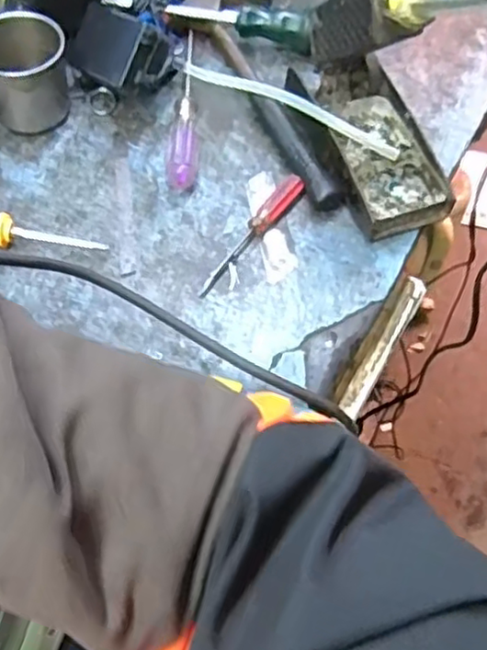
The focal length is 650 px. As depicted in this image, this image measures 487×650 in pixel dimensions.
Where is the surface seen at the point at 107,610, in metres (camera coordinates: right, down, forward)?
(-0.043, 0.089, 0.192)

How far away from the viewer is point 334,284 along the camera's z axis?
0.490 meters

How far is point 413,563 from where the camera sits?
0.198m

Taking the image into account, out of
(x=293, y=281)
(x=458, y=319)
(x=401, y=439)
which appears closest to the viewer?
(x=293, y=281)

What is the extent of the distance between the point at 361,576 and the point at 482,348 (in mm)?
1362

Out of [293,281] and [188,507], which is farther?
[293,281]

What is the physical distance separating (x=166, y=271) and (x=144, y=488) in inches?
12.21

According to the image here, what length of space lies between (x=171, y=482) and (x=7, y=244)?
339 mm

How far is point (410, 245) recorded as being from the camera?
1.664ft

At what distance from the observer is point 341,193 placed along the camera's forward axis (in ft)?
1.684

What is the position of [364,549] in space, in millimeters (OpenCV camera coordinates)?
(38, 71, 202)

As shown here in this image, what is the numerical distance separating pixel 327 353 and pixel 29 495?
12.27 inches

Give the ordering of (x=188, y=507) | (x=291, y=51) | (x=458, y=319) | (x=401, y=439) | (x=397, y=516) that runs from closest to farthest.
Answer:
(x=188, y=507)
(x=397, y=516)
(x=291, y=51)
(x=401, y=439)
(x=458, y=319)

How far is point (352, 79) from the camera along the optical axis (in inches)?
22.19

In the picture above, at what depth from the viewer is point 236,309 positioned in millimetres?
476

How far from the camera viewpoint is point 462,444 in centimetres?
131.1

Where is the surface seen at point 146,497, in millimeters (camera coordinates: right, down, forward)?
(-30, 53, 194)

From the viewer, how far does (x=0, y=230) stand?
0.475m

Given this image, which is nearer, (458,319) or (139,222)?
(139,222)

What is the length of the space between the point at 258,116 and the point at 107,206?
0.497ft

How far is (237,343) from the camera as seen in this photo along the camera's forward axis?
0.460 metres

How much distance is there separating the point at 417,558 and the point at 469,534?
1139mm
